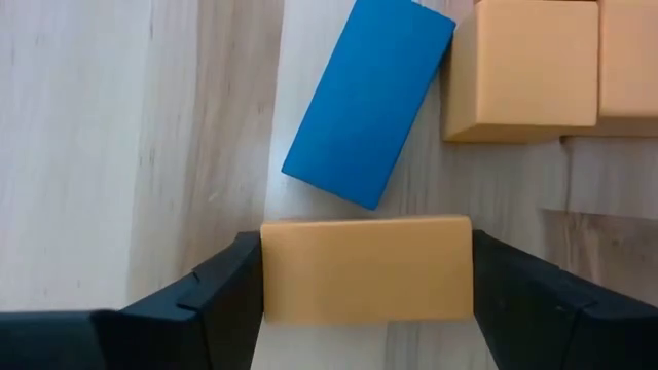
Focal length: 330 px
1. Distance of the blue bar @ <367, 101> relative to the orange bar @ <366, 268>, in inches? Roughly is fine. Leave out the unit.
2
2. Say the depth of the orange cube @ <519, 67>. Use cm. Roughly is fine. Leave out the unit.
8
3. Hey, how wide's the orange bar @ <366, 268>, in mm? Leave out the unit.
29
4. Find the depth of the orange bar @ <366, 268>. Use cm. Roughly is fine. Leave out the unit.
9
